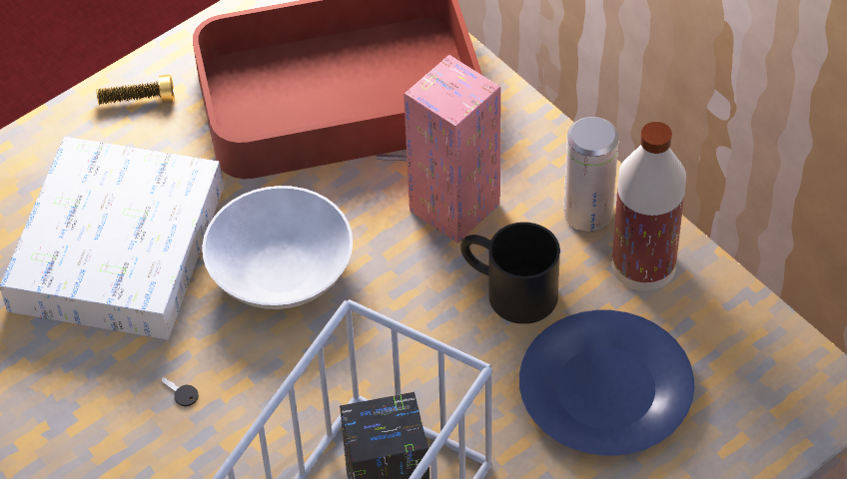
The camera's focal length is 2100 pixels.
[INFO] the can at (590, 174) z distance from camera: 7.1 ft
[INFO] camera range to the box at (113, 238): 7.2 ft
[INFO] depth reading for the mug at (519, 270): 7.2 ft
